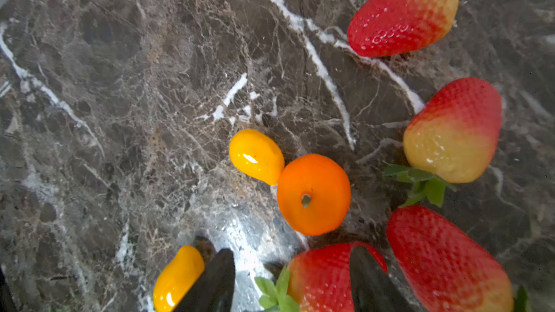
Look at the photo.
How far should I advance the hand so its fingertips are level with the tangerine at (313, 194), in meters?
0.03 meters
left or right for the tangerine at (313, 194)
right
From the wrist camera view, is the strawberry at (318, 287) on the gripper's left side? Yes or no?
no
